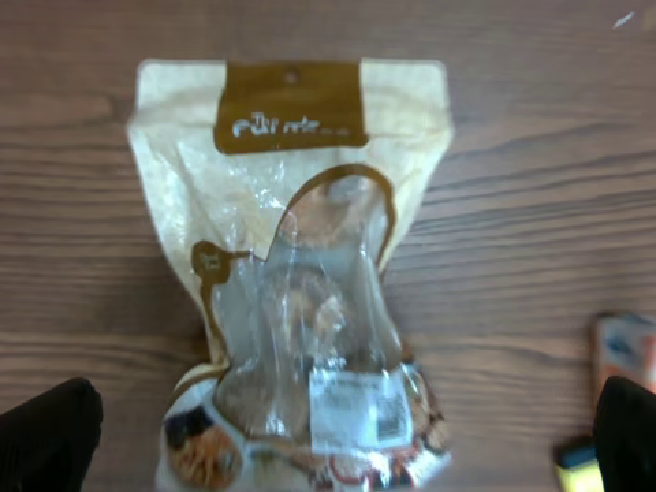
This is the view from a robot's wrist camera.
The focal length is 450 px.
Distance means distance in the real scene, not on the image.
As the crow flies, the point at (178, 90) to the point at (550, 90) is 0.20 meters.
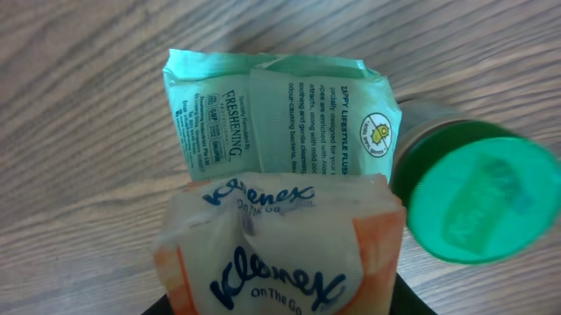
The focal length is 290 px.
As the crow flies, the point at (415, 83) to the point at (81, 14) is 0.22 meters.
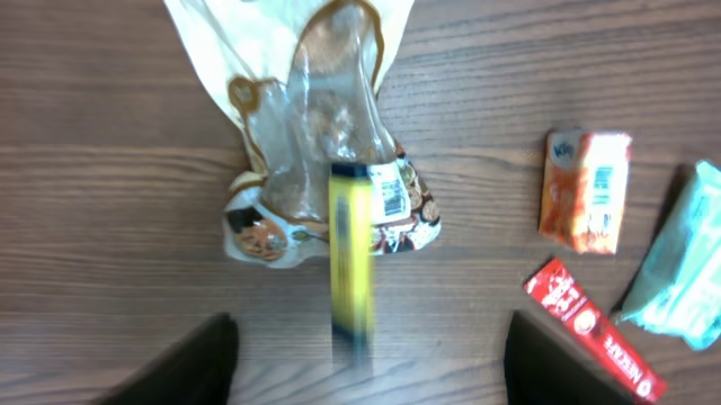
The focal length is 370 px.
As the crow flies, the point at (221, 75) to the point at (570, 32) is 0.24 meters.
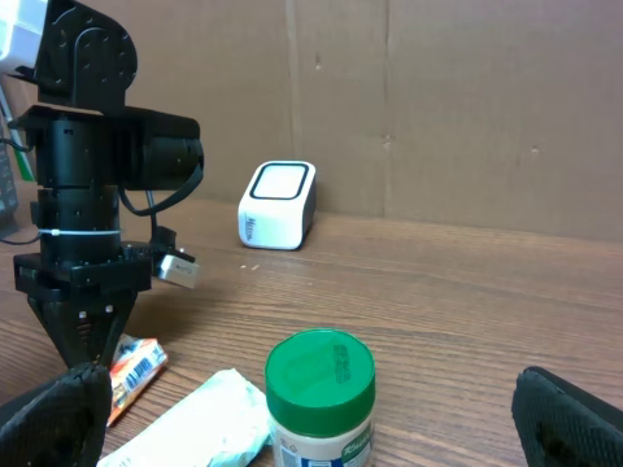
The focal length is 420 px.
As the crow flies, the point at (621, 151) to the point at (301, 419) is 0.50 meters.
